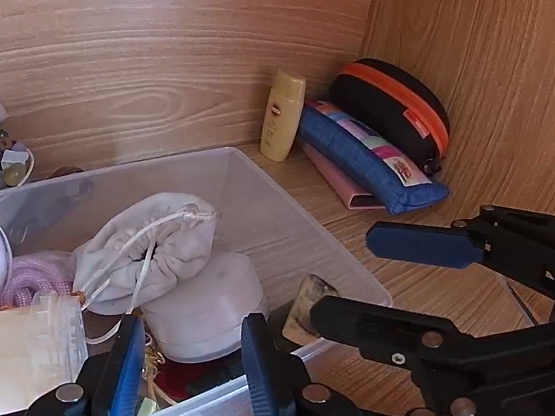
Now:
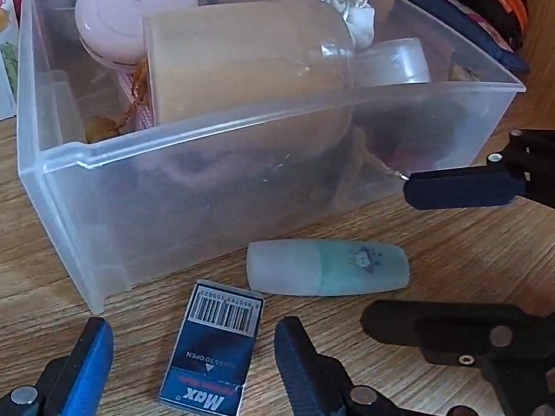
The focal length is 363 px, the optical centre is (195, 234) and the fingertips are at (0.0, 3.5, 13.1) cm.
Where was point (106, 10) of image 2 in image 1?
out of view
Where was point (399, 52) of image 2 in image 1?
[219, 292]
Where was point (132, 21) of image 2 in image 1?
out of view
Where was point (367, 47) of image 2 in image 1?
[197, 273]
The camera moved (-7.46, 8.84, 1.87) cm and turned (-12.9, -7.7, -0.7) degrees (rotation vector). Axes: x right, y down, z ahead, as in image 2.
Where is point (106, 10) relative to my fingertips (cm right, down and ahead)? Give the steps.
In image 1: out of view, so can't triangulate
Depth ≈ 14.6 cm
Right of the camera ≈ -4.3 cm
Down from the camera ≈ -10.7 cm
Offset = (right, down, depth) - fingertips = (-4.3, -10.7, 14.6) - (0.0, 3.5, 13.1) = (-4.3, -14.2, 1.5) cm
Between the fingers? no
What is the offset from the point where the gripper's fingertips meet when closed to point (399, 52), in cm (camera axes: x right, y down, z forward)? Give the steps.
In image 1: (219, 292)
Lens distortion: too large to triangulate
Depth ≈ 16.1 cm
Right of the camera ≈ 11.4 cm
Down from the camera ≈ -10.2 cm
Offset = (right, down, depth) - fingertips = (11.4, -10.2, 16.1) - (0.0, 3.5, 13.1) = (11.4, -13.7, 3.0) cm
Between the fingers? no
